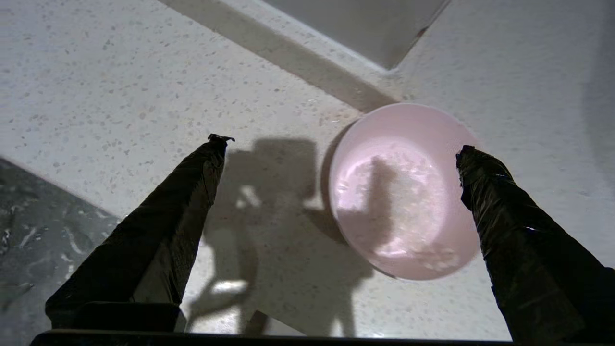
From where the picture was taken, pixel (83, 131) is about 230mm away.
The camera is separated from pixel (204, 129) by 245mm.
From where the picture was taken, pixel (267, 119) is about 256mm away.
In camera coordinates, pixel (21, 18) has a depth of 237mm.
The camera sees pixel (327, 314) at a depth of 238mm.
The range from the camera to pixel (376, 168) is 263mm.
